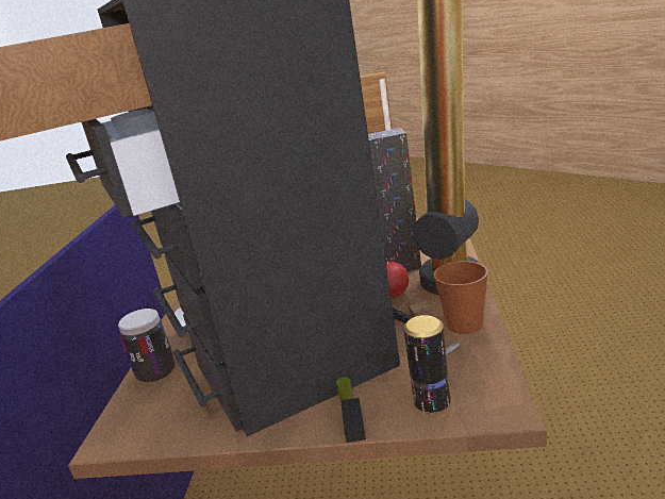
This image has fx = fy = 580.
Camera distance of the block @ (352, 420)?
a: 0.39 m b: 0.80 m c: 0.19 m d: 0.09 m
b
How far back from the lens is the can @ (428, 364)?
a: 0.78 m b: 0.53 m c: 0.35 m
a
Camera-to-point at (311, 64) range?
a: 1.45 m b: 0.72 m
b
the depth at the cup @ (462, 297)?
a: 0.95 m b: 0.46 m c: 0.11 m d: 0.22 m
a
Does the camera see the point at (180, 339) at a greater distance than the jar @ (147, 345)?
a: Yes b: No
a
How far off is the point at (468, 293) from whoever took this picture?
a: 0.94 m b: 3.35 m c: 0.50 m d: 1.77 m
a
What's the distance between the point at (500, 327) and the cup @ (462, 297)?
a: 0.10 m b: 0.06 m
a
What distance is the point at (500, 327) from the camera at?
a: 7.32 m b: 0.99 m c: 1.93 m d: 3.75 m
b
